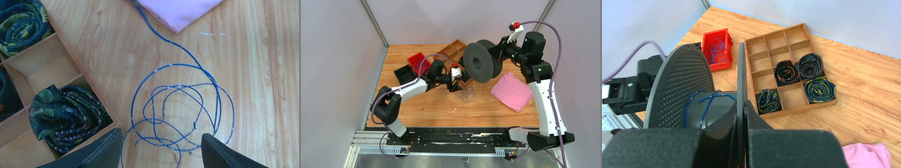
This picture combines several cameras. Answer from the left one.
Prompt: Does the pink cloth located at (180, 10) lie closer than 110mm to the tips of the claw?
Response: no

